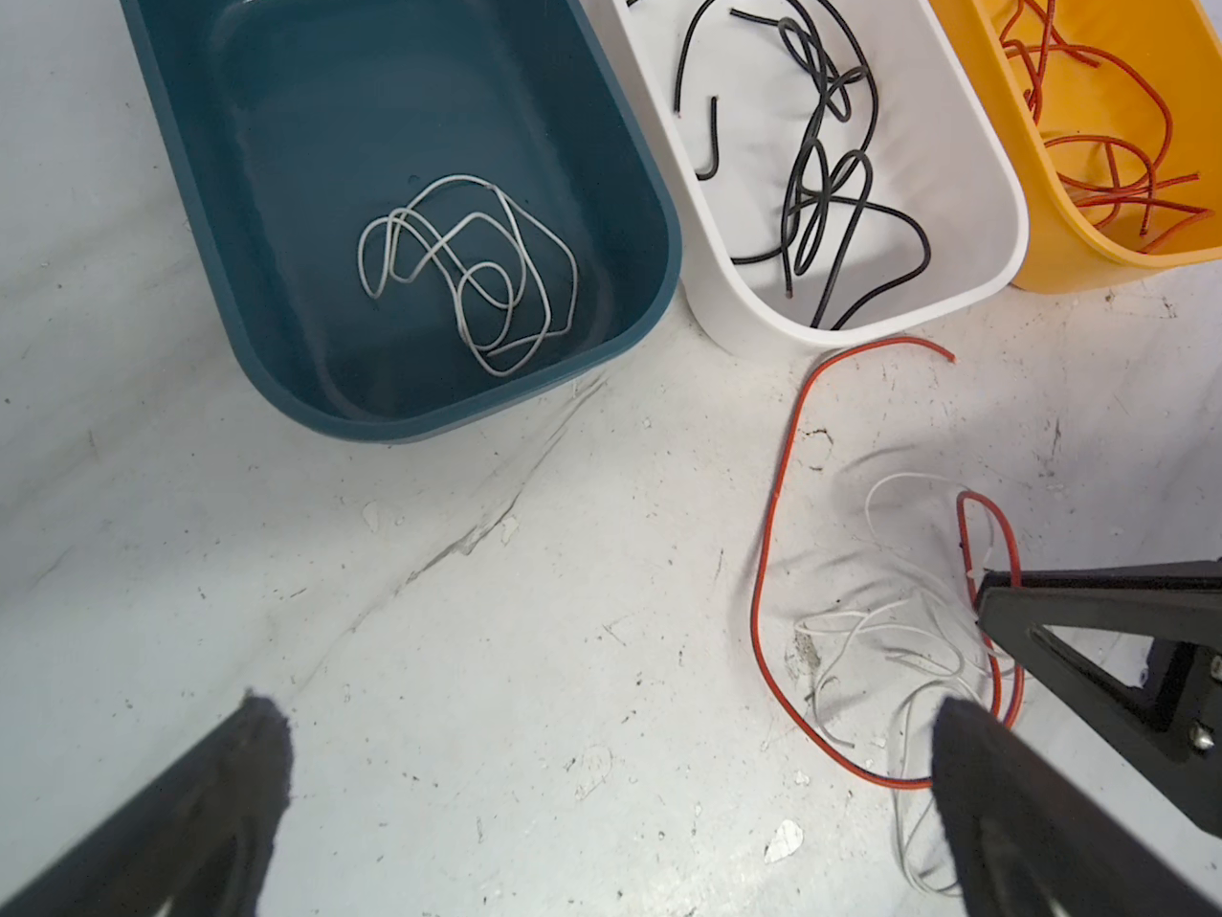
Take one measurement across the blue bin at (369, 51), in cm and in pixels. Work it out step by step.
Actual size: about 16.4 cm
Opposite edges: (179, 186), (594, 35)
Size in the image = sqrt((594 - 179)^2 + (186 - 35)^2) = 442 px
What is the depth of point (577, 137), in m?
0.30
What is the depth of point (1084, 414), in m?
0.36
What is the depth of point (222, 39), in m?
0.30
